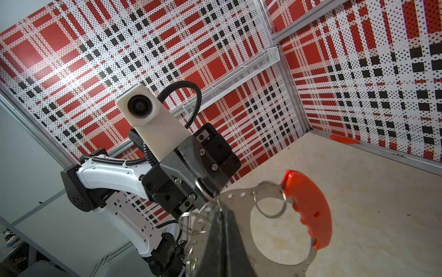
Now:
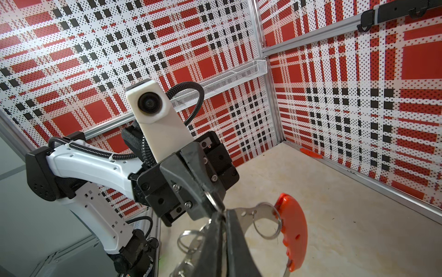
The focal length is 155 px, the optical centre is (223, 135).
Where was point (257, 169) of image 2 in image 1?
[283, 164]
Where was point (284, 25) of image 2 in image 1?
[291, 4]
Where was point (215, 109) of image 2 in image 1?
[230, 108]
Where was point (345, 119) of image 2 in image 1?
[381, 93]
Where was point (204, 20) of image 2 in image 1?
[208, 21]
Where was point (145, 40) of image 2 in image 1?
[156, 54]
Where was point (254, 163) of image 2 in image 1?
[278, 158]
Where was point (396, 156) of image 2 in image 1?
out of view
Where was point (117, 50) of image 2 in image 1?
[133, 69]
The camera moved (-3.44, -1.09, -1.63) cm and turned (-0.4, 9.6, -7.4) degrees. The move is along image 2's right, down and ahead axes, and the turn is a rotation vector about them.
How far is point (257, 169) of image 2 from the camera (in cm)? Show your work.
Same point in image 1: (283, 164)
Lens distortion: small
With the camera's turn undone = (283, 164) rotated by (0.4, -9.6, 7.4) degrees = (251, 167)
Disparity in x = 251 - 257 = -6 px, too small to triangulate
Depth by eye ≈ 74.7 cm
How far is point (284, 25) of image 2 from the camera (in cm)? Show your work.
Same point in image 1: (291, 4)
Lens distortion: small, but non-square pixels can throw off triangulation
Depth by eye ≈ 60.6 cm
